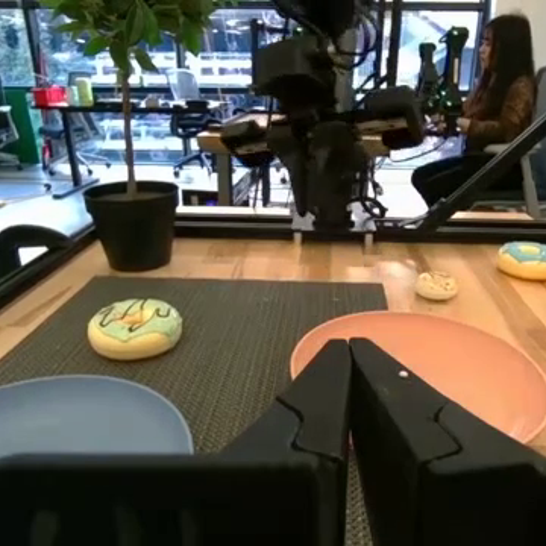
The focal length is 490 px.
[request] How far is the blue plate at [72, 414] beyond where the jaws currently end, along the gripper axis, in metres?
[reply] 0.179 m
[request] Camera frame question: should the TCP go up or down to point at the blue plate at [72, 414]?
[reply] down
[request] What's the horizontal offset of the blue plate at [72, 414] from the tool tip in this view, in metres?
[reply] left: 0.168 m
